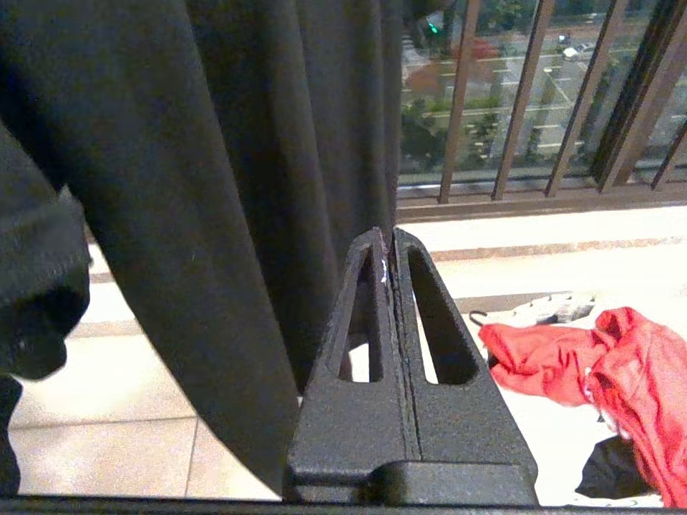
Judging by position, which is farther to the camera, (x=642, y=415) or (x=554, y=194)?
(x=554, y=194)

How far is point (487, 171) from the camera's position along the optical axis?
1.074 meters

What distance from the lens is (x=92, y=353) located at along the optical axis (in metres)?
1.184

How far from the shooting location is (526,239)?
1.071 meters

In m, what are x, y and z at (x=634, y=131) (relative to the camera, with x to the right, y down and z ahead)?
(0.608, -0.263, 0.989)

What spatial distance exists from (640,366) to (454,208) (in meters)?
0.508

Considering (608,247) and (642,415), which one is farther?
(608,247)

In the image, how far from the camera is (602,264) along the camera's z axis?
1.160 meters

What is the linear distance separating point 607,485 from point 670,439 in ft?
0.417

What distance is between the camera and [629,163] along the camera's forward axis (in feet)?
3.474

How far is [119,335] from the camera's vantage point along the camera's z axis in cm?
121.6

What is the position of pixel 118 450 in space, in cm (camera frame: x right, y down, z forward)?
(-49.6, 42.6, 103.2)

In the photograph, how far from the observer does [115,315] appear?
116.2cm

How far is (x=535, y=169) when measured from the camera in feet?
3.554

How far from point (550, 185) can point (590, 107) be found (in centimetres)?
18.1

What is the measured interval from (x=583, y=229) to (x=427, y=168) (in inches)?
15.34

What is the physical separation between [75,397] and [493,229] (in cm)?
105.6

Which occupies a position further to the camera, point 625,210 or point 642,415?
point 625,210

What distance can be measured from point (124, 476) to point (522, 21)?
118.6cm

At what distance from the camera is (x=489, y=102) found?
0.942 m

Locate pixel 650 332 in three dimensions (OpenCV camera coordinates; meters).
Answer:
(0.484, 0.118, 0.744)
